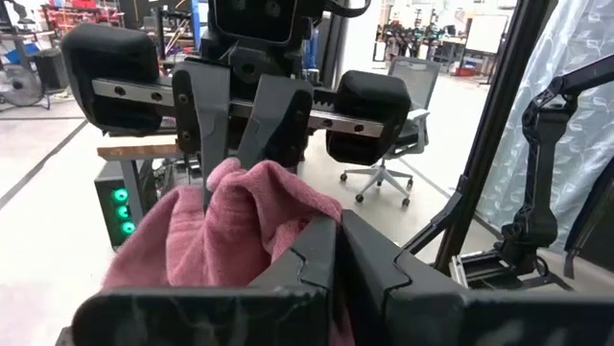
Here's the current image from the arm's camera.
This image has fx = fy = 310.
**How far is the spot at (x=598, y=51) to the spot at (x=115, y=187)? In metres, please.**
2.90 meters.

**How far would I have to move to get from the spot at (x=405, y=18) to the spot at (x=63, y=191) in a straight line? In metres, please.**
5.43 meters.

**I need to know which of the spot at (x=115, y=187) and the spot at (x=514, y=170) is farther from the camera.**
The spot at (x=514, y=170).

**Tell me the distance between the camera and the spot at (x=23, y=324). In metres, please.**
1.45 meters.

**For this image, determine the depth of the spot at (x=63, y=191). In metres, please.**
2.49 meters.

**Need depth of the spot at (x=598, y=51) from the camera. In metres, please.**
1.77 meters.

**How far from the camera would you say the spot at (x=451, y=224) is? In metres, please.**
0.60 meters.

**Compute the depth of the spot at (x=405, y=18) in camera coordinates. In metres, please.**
5.32 meters.

